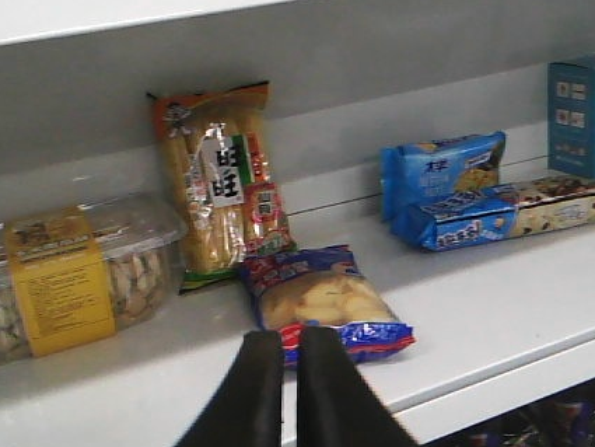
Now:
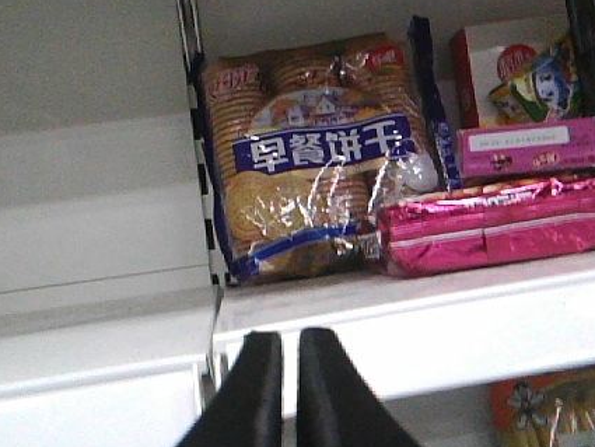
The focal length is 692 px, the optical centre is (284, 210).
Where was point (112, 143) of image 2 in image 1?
out of view
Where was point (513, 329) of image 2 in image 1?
[34, 11]
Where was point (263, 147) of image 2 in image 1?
out of view
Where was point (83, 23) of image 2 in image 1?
out of view
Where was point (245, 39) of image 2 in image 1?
out of view
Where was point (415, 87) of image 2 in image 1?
out of view
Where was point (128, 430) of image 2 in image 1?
out of view
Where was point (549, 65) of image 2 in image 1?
out of view
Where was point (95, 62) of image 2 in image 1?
out of view
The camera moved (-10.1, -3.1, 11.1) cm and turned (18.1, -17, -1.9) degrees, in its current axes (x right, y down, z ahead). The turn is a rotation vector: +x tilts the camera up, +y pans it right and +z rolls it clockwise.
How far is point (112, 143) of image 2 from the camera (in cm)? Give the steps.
Same point in image 1: out of view, so can't triangulate
Depth by eye ≈ 61.2 cm
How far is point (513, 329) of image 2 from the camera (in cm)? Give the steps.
Same point in image 1: (34, 11)
Lens distortion: small
With the camera's turn undone = (34, 11) rotated by (-18.1, 17, 1.9) degrees = (258, 237)
Parallax in x = 258 - 513 = -255 px
Pixels from centre = 258 - 284 = -26 px
Depth = (focal length · move right - pixels from centre · move ahead) / parallax = (692 · (-10.1) - (-26) · 11.1) / (-255) = (-6989.2 - (-288.6)) / (-255) = -6700.6 / (-255) = 26.3 cm
